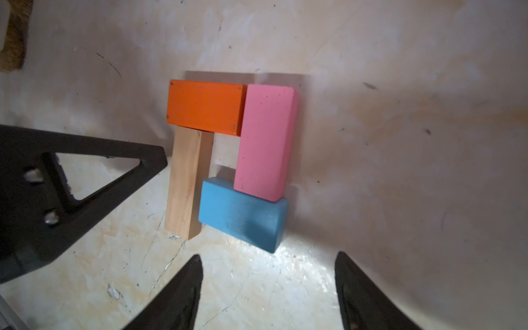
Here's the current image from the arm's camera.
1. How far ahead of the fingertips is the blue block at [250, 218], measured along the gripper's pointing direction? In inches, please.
~1.0in
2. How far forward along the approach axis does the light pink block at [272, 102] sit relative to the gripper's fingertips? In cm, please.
~4.3cm
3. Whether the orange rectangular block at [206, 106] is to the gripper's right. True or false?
False
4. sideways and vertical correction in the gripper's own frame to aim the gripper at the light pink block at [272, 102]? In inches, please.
Right 0.1in, up 2.7in
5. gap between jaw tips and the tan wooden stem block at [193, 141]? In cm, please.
~8.9cm
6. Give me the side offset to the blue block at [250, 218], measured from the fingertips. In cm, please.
Left 1.0cm
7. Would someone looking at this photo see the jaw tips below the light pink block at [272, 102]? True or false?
True
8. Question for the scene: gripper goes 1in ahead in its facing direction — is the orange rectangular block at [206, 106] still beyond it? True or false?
True
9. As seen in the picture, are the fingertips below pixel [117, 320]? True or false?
False
